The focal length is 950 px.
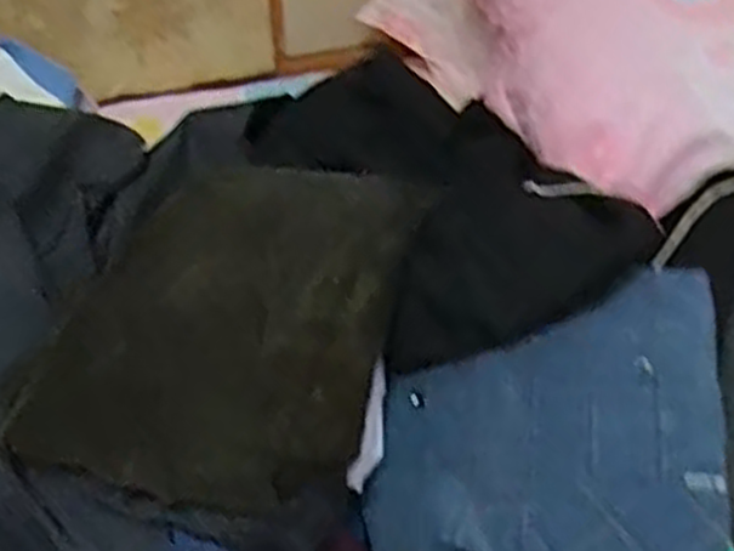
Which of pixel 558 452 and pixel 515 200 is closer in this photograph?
pixel 558 452

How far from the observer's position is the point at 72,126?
81.0cm

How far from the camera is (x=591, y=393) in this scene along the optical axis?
23.41 inches

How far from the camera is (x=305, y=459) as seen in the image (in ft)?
1.860

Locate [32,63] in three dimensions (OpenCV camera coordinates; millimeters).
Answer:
(-340, -215, 961)

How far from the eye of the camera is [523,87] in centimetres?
75.9

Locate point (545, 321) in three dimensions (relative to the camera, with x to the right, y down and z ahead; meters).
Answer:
(0.121, 0.031, 0.646)

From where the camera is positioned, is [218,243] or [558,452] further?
[218,243]

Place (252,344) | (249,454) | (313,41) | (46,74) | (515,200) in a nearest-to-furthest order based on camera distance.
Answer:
(249,454) < (252,344) < (515,200) < (46,74) < (313,41)

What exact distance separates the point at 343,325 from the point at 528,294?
12.9 cm

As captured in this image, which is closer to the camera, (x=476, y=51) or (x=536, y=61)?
(x=536, y=61)

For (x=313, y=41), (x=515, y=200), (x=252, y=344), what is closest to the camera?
(x=252, y=344)

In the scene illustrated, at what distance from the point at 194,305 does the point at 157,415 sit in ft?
0.278

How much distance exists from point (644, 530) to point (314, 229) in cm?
32.1

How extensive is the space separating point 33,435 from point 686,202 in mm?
487

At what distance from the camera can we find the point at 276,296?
657 millimetres

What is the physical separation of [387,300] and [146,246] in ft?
0.632

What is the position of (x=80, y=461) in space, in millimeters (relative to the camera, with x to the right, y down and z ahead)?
(-186, 121, 617)

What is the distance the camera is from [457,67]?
1046 mm

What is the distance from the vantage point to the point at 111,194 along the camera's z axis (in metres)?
0.780

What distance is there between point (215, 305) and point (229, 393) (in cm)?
7.6

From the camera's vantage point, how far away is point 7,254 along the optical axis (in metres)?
0.709

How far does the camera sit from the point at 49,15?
0.996 m
